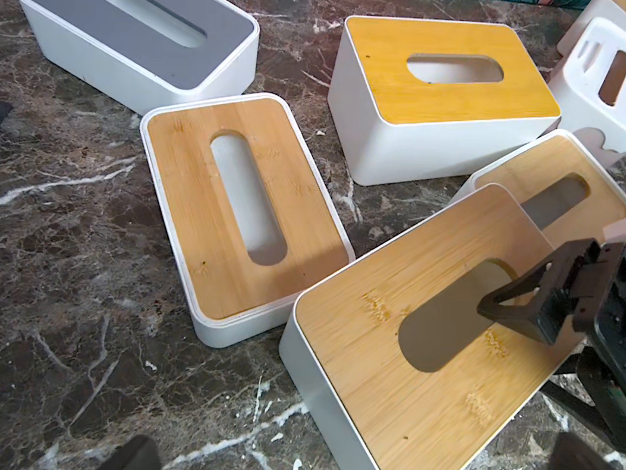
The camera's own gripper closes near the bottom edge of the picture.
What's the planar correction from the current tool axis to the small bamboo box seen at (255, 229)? 0.073m left, then 0.054m down
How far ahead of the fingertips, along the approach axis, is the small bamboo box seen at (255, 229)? about 0.215m
